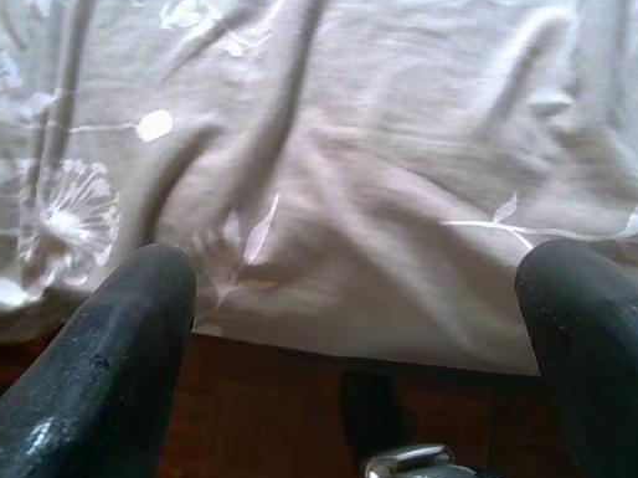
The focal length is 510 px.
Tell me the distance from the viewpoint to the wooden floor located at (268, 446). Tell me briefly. 74.1 cm or so.
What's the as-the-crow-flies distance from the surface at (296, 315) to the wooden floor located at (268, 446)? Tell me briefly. Estimated: 49.4 cm.
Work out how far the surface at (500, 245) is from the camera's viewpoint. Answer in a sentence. I'd say 28.7 cm.
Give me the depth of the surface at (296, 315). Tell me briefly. Close to 32.3 cm.
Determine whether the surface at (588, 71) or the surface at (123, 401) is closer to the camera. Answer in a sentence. The nearer one is the surface at (123, 401).
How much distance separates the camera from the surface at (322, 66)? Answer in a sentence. It's 31.2 cm away.
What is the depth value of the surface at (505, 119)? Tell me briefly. Approximately 29.8 cm.
